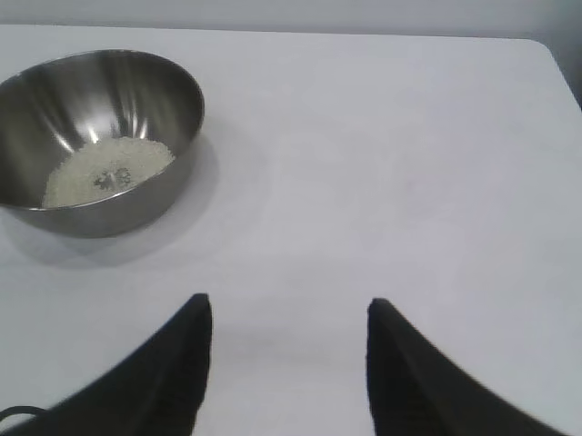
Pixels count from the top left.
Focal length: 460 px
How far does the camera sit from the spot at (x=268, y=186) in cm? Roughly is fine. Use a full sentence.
The image puts the spot at (x=268, y=186) at a depth of 44 cm.
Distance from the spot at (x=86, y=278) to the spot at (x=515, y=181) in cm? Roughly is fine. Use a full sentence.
Going straight from the spot at (x=515, y=181) to the spot at (x=86, y=278) covers 38 cm.
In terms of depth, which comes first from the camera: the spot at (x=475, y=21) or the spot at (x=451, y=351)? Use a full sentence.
Of the two, the spot at (x=475, y=21) and the spot at (x=451, y=351), the one nearest the camera is the spot at (x=451, y=351).
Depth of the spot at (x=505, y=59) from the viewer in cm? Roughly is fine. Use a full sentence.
The range from the camera to the spot at (x=505, y=59) is 57 cm.
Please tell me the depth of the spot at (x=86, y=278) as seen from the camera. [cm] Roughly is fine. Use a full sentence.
The spot at (x=86, y=278) is at a depth of 38 cm.
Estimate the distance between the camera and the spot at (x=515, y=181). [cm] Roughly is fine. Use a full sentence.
The depth of the spot at (x=515, y=181) is 44 cm.
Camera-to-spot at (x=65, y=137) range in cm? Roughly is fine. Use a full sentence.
In camera coordinates, the spot at (x=65, y=137) has a depth of 45 cm.
